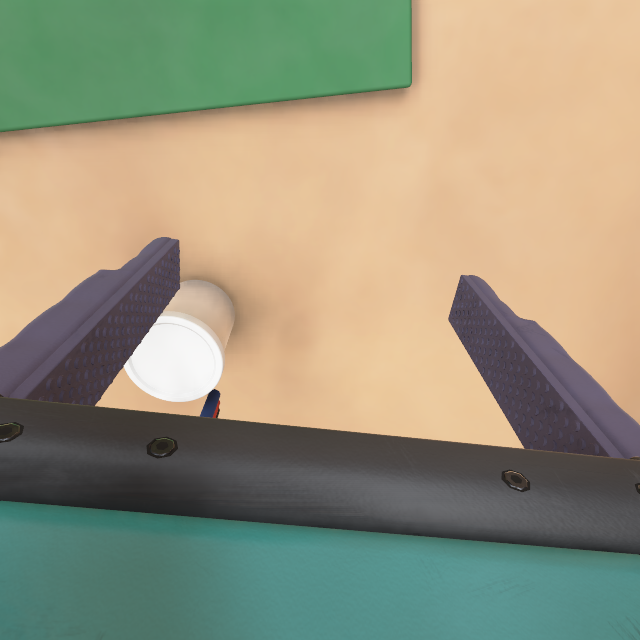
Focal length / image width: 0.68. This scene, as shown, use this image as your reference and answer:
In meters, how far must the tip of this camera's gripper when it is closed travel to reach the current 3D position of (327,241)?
0.172

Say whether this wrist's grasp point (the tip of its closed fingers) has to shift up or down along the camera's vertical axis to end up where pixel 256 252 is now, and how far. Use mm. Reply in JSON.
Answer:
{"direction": "up", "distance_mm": 39}

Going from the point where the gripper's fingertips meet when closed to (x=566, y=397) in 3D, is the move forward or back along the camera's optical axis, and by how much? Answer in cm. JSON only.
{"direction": "back", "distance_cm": 8.6}

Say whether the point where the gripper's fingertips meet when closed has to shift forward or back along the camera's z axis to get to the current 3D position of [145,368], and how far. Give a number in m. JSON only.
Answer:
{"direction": "forward", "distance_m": 0.123}

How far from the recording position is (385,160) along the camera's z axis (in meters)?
0.344

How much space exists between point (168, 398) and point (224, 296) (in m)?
0.098

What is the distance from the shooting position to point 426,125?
1.093 ft

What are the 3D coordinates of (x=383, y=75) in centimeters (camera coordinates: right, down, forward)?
(4.4, -17.0, 30.8)

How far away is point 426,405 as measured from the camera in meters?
0.449

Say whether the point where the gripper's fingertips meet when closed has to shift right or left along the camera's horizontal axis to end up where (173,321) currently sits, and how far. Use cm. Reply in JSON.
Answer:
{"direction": "left", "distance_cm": 10.3}

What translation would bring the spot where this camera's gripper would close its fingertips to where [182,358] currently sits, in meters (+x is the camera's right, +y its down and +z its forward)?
(-0.101, 0.047, 0.119)

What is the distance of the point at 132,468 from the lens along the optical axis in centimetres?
6.6

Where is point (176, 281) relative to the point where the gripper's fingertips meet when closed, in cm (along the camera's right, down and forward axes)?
(-6.5, 0.1, -0.7)

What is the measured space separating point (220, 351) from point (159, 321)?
47mm

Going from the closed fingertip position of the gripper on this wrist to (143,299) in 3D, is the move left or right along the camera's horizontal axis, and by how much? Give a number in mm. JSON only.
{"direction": "left", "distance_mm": 63}

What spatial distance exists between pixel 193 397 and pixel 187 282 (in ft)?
0.335

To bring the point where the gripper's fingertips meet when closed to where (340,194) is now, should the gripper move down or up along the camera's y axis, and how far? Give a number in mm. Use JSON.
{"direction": "up", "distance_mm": 83}

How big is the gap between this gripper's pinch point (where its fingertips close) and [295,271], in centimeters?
18.0

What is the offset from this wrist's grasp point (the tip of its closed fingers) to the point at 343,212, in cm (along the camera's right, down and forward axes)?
(1.9, -7.0, 15.4)

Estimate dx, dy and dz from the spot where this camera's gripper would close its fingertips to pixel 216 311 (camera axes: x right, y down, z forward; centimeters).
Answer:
(-8.3, 1.1, 14.9)
